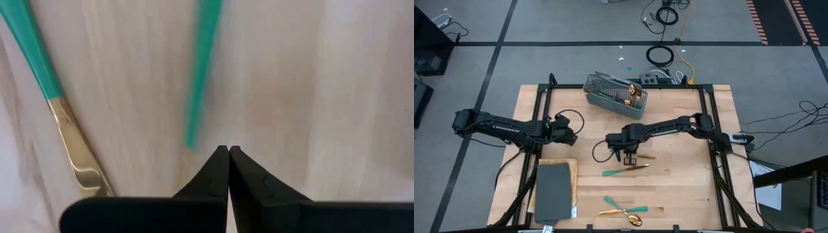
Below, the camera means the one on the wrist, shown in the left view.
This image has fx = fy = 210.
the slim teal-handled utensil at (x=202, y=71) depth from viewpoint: 125 mm
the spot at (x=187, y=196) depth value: 57 mm
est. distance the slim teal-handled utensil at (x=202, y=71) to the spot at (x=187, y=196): 84 mm
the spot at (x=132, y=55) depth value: 119 mm
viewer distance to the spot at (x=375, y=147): 149 mm
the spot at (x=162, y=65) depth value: 122 mm
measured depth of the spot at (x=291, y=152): 145 mm
